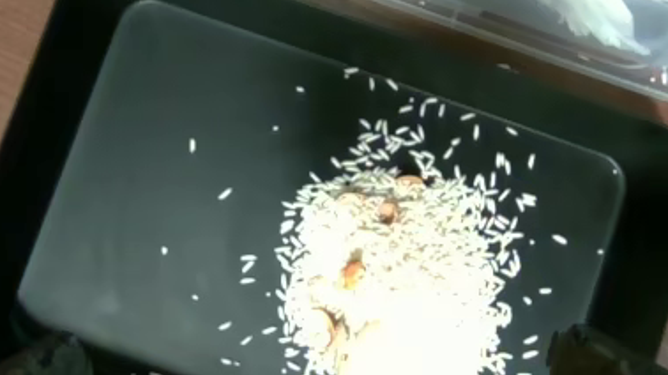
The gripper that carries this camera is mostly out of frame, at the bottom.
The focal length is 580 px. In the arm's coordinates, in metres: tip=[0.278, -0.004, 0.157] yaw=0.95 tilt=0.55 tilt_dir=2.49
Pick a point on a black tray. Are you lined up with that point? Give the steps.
Black tray: at (216, 46)
Going straight down, the gripper lands at: (302, 268)
Error right in the image ≈ -0.041 m
Error up in the image ≈ 0.101 m
Image right, in the arm's axes = (cos(yaw), sin(yaw)) = (cos(0.95), sin(0.95)) = (0.582, 0.813)
Image up, in the arm's axes = (-sin(yaw), cos(yaw)) = (-0.813, 0.582)
Move = error right · image right + error up · image up = -0.041 · (0.582, 0.813) + 0.101 · (-0.813, 0.582) = (-0.106, 0.025) m
New position = tip + move = (0.278, -0.004) + (-0.106, 0.025) = (0.172, 0.021) m
Length of the move = √((-0.106)² + 0.025²) = 0.109 m
Lined up (within 0.02 m)? 0.109 ≥ 0.02, so no
